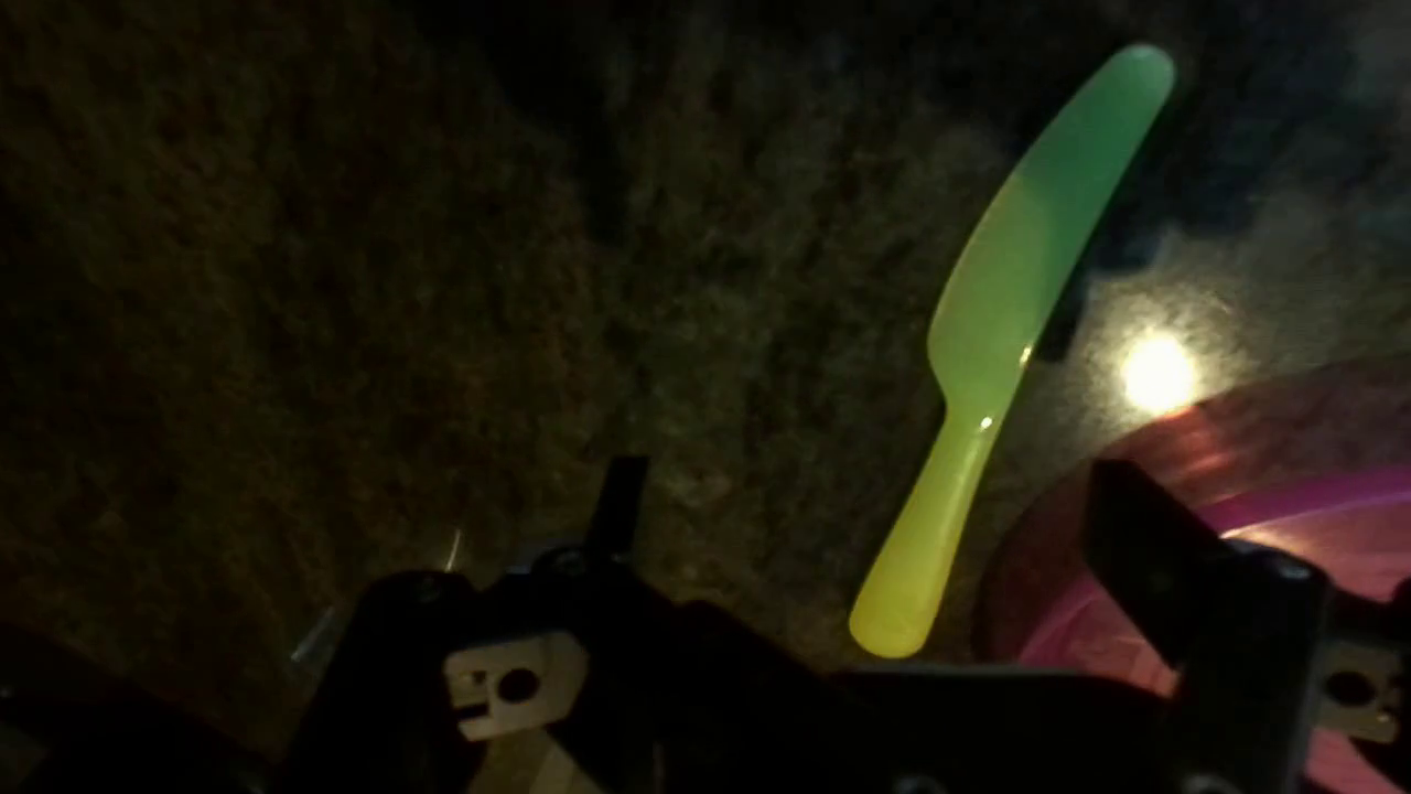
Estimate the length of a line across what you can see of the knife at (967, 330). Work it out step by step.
Real size ≈ 2.3 cm
Edge pixels: (933, 315), (1030, 358)
Apparent size = √((1030 - 933)² + (358 - 315)²) = 106 px
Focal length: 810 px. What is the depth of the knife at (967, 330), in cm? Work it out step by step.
Depth = focal length · real size / apparent size = 810 · 2.3 / 106 = 17.6 cm
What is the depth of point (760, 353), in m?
0.198
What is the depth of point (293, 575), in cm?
31.4
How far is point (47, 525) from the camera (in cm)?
34.3
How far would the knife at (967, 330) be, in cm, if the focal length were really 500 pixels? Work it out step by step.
Depth = focal length · real size / apparent size = 500 · 2.3 / 106 = 10.8 cm
